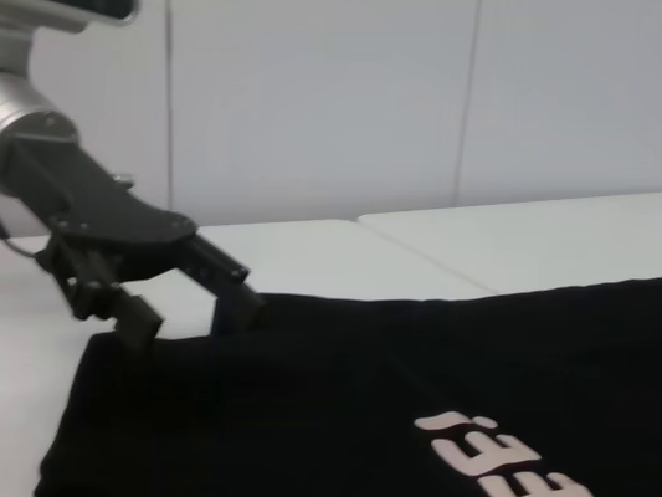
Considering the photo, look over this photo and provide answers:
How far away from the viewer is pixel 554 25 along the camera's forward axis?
1023 mm

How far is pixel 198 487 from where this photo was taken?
1.194 ft

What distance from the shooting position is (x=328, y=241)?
2.669 ft

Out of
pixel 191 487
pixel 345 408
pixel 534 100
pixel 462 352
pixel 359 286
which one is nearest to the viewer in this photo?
pixel 191 487

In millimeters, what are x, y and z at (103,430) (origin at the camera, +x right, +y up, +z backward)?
(-122, -98, -403)

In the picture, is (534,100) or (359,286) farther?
(534,100)

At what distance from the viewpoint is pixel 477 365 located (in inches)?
20.68

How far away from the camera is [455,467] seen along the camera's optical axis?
40.0cm

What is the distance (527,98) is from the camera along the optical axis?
1044 millimetres

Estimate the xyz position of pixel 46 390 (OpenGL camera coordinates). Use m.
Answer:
(-0.173, -0.087, -0.458)

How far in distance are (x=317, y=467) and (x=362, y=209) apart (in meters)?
0.621

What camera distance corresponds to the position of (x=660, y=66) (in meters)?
1.126

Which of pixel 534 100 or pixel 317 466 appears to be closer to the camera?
pixel 317 466

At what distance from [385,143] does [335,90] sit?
0.102m

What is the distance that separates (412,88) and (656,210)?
406 mm

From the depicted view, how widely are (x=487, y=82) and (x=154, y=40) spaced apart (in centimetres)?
44.5

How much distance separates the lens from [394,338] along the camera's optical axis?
551 mm

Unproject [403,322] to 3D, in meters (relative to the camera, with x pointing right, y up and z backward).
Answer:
(0.056, -0.058, -0.586)

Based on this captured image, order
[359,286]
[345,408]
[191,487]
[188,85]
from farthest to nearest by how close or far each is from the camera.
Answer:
[188,85], [359,286], [345,408], [191,487]

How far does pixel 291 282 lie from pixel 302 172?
0.932 ft

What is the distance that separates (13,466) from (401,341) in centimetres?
27.5

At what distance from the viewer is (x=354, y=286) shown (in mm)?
681
